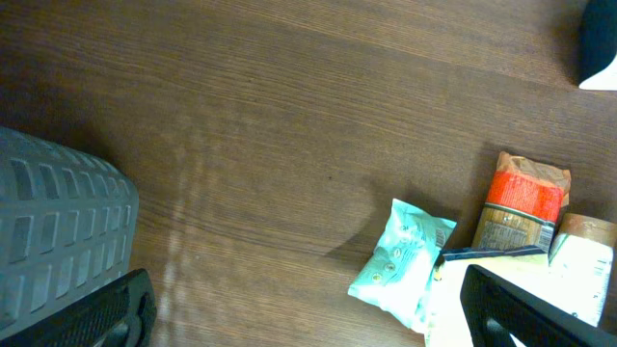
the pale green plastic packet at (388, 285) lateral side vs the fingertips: Right.
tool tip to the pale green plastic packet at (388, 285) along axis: 17.6 centimeters.
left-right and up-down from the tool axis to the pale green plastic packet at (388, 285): Right 8.4 centimeters, down 18.0 centimeters.
